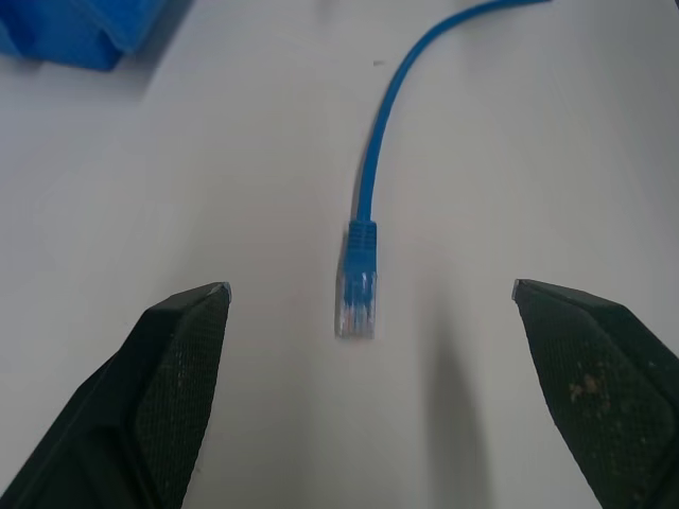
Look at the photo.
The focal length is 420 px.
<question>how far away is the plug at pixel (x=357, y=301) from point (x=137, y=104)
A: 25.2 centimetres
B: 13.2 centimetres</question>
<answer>B</answer>
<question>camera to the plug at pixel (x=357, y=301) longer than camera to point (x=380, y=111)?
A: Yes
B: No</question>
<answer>B</answer>
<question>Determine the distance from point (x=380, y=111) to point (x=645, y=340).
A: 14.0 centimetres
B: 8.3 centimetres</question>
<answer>A</answer>
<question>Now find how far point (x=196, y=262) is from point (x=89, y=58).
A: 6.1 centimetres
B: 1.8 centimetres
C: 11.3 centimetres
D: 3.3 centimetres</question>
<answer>C</answer>
